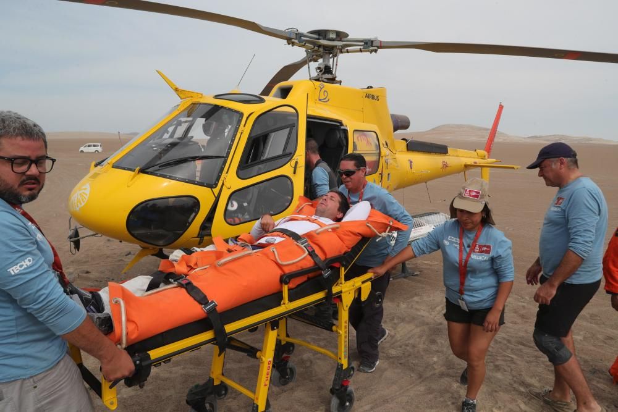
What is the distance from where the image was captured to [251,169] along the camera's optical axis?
4164mm

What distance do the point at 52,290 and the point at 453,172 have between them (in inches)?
317

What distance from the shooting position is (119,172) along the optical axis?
3840 mm

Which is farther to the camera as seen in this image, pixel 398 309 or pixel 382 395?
pixel 398 309

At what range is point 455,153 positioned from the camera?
27.6ft

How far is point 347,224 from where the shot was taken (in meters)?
3.01

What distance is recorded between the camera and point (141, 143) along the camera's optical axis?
163 inches

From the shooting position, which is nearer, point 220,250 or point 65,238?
point 220,250

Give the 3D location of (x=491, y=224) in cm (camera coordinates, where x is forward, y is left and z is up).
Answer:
(286, -131, -13)

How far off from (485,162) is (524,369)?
5.86 metres

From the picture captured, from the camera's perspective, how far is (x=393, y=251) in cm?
358

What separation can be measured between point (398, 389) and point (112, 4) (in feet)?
15.2

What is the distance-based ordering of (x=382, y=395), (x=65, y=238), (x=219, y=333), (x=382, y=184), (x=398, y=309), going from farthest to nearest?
(x=65, y=238) > (x=382, y=184) > (x=398, y=309) > (x=382, y=395) > (x=219, y=333)

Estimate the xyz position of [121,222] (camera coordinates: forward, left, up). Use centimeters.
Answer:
(360, 169, -15)

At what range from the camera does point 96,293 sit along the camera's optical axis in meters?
2.23

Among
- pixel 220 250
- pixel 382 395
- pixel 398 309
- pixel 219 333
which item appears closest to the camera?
pixel 219 333

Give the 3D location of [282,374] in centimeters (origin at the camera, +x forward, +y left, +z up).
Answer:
(350, 24, -148)

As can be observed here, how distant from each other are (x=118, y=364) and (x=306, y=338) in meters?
2.89

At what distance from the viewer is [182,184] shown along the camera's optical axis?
3.76 m

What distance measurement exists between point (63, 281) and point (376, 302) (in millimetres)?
2471

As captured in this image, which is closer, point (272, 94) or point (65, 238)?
point (272, 94)

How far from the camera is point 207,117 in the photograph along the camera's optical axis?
4.27 m

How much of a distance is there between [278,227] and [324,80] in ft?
12.8
